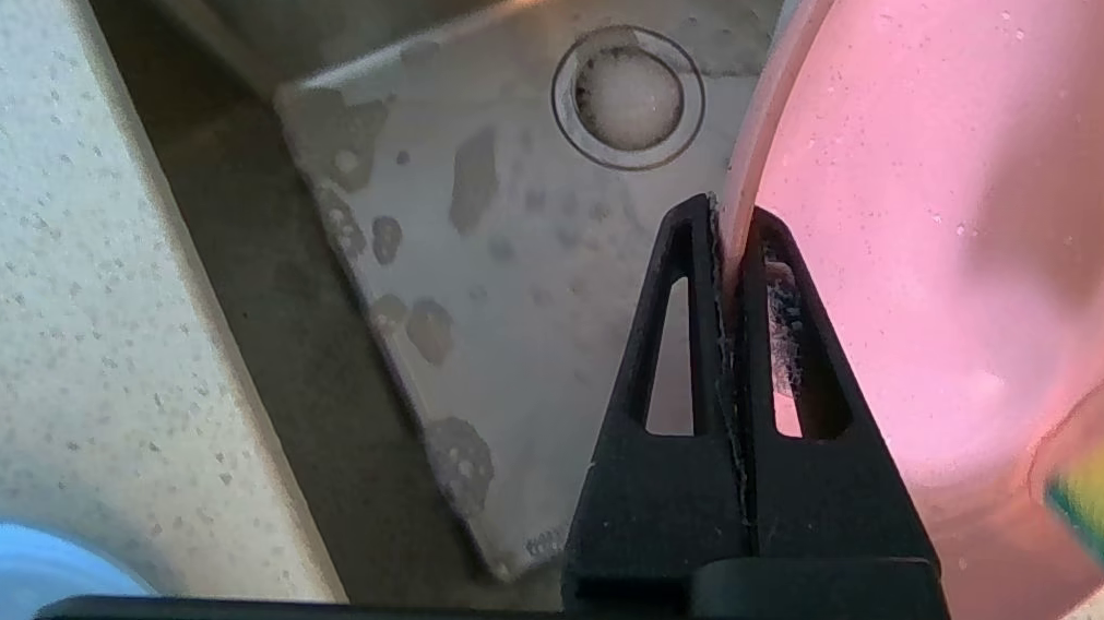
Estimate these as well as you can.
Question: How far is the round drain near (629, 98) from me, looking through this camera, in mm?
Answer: 549 mm

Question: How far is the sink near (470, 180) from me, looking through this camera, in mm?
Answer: 515 mm

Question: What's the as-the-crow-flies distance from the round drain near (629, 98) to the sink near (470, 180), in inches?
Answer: 5.4 in

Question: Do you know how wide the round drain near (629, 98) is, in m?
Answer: 0.115 m

